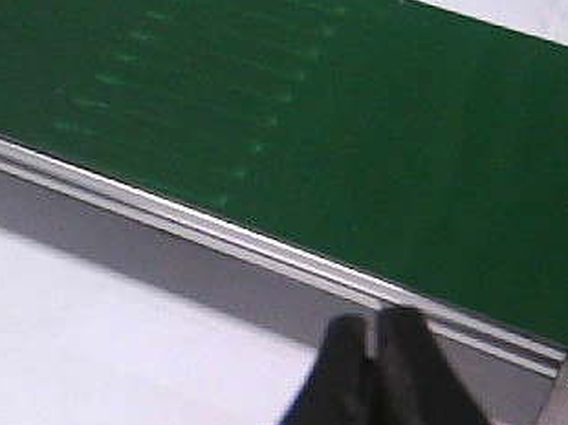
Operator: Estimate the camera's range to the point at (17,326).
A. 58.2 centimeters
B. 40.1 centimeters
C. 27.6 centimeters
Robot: B
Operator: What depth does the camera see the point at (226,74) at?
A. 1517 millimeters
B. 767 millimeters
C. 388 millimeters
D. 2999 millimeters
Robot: C
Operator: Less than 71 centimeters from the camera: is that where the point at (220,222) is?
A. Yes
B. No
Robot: A
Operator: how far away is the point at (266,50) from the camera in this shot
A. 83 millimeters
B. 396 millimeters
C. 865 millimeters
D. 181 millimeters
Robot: B
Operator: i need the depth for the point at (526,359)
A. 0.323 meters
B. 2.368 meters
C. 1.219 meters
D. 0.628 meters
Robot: A
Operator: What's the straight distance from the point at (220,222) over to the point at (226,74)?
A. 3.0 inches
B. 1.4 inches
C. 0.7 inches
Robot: A
